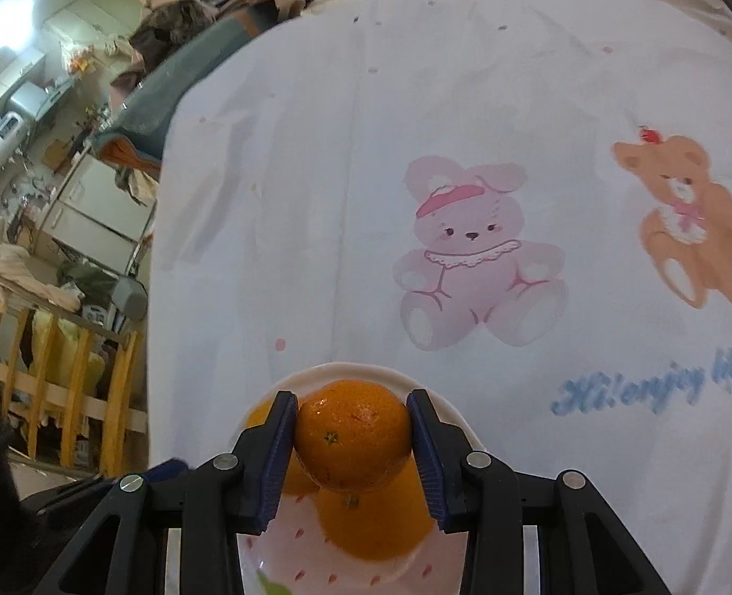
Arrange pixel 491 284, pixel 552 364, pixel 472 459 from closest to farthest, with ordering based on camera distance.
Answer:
pixel 472 459 < pixel 552 364 < pixel 491 284

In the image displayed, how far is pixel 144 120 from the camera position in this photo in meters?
0.312

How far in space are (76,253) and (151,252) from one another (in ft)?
6.765

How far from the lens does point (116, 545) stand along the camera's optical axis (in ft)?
0.123

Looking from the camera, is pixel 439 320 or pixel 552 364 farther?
pixel 439 320

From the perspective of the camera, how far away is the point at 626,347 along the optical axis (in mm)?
131

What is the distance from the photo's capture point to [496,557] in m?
0.043

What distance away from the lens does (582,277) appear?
0.517 ft

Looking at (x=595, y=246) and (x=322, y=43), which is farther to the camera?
(x=322, y=43)

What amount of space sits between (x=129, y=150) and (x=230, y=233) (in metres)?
0.207

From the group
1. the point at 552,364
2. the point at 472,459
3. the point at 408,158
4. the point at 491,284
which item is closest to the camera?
the point at 472,459

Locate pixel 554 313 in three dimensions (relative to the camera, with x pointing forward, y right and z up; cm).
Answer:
(16.0, 10.4, -0.7)

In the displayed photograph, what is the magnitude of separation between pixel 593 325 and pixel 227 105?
0.463 m

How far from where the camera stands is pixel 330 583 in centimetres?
15.5

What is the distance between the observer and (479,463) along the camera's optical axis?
0.239 ft

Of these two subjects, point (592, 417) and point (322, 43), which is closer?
point (592, 417)

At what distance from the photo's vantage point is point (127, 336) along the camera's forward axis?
1.190m

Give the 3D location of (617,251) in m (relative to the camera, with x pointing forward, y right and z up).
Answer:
(0.149, 0.148, 0.029)

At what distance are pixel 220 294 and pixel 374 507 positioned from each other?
240 mm

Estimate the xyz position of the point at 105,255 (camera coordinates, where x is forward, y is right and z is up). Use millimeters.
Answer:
(1752, -1818, 330)

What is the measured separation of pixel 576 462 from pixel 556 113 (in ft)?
0.811

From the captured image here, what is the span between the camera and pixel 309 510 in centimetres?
18.7

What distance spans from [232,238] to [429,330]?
0.747 feet
